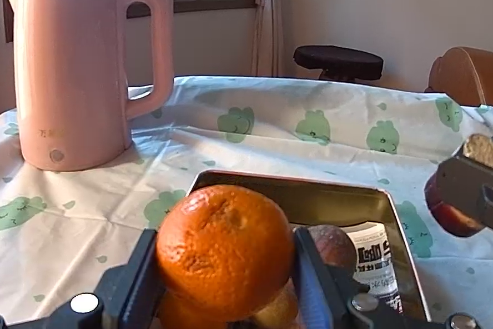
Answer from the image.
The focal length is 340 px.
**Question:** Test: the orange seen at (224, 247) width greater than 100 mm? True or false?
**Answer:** False

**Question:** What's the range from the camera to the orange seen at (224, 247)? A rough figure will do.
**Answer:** 95 mm

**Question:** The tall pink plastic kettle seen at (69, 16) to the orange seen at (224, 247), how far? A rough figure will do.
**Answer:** 291 mm

